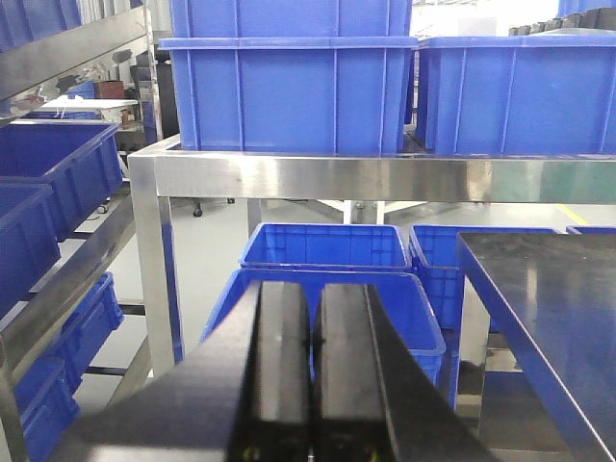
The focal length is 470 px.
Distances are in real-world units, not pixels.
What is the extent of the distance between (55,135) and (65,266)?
0.44 m

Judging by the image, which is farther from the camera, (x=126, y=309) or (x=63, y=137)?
(x=126, y=309)

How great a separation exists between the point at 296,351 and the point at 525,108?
67.0 centimetres

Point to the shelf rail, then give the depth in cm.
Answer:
(385, 177), 63.6 cm

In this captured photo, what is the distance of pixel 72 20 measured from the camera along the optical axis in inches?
36.45

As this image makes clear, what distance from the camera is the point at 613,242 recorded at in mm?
638

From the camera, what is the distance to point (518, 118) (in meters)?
0.66

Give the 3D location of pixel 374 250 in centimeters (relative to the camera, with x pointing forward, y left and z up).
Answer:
(143.6, -23.6, -12.5)

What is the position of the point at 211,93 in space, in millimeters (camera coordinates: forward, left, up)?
(674, 121, 164)

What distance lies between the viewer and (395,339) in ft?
0.30

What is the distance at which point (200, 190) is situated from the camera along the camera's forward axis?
665mm

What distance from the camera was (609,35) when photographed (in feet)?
2.04

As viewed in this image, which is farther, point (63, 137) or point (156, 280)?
point (63, 137)

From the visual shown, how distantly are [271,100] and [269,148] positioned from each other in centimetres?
6.9

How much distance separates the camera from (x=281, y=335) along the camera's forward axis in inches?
3.73

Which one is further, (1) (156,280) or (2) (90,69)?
(2) (90,69)

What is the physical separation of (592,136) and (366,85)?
32.0 centimetres

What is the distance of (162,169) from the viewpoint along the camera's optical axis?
2.156 ft
